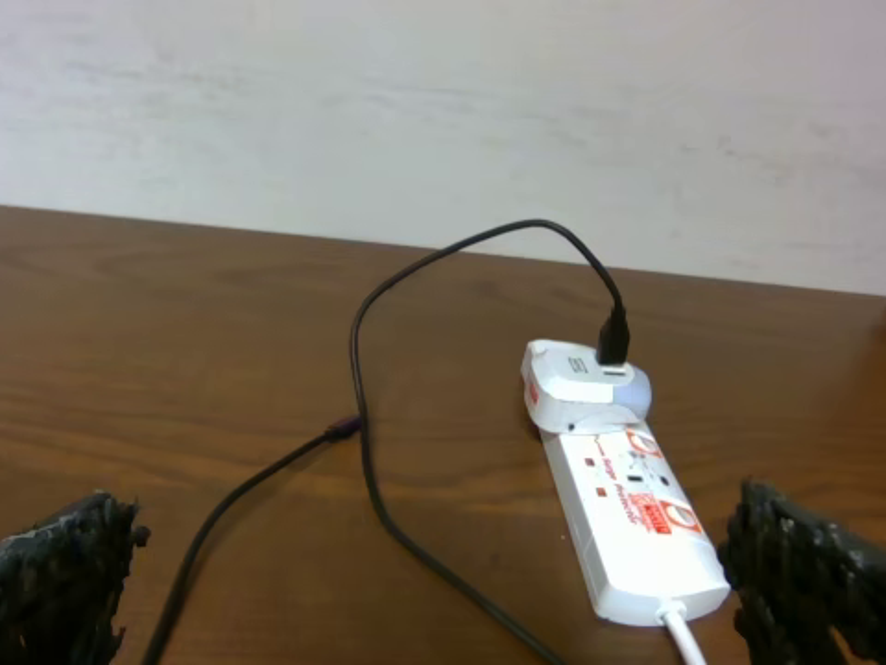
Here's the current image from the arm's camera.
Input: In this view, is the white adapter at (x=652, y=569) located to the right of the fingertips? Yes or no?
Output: yes
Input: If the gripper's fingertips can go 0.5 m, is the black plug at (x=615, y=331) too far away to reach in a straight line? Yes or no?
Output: no
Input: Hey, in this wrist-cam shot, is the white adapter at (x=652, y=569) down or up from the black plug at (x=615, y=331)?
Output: down
